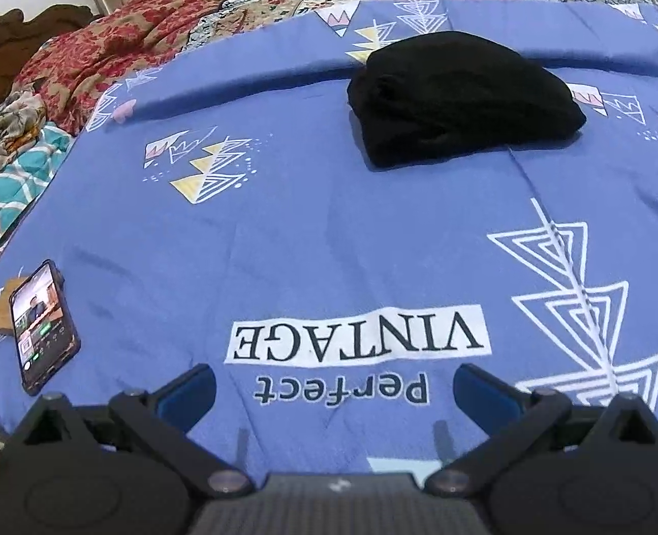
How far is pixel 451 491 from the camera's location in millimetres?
54

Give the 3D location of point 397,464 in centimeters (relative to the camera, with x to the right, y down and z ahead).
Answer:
(3.3, 9.7, 16.6)

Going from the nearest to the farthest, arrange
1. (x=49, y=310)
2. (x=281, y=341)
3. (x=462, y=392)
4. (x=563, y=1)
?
(x=462, y=392) < (x=281, y=341) < (x=49, y=310) < (x=563, y=1)

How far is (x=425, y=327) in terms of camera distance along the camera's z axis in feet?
0.71

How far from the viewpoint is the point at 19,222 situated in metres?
0.48

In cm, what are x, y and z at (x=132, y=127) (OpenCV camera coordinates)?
(-36.0, -25.7, 59.1)

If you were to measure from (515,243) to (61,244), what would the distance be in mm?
482

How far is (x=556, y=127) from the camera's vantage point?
29.6 centimetres

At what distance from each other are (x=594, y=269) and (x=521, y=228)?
63 millimetres

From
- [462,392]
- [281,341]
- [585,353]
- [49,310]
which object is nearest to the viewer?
[462,392]

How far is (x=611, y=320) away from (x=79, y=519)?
25.8 centimetres

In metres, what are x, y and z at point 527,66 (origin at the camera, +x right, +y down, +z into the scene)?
(0.194, -0.201, 0.298)

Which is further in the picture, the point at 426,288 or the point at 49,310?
the point at 49,310

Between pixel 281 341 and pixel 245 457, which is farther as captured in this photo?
pixel 281 341

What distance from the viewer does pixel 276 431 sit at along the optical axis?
192mm

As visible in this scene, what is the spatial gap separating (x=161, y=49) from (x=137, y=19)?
0.445ft

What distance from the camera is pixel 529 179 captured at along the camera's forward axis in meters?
0.28

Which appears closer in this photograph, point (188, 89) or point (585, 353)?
point (585, 353)

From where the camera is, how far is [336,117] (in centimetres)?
42.7

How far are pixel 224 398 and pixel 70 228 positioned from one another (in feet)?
1.16

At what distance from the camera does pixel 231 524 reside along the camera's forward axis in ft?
0.15

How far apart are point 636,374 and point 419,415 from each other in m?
0.13

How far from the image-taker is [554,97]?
0.29 m
